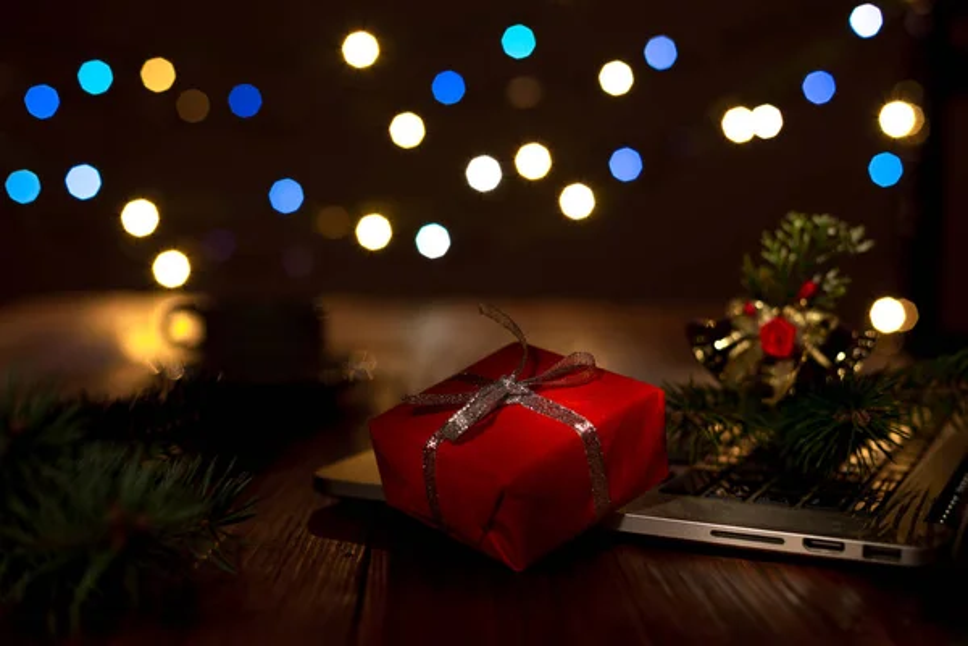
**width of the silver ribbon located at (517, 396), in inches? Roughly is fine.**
3 in

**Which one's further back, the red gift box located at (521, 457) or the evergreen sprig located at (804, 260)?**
the evergreen sprig

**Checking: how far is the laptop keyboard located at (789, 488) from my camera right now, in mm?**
557 mm

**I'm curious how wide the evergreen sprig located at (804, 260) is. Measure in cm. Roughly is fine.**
6 cm

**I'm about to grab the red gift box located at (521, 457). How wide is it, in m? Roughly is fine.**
0.10 m

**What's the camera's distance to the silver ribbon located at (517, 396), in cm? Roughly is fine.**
54 cm

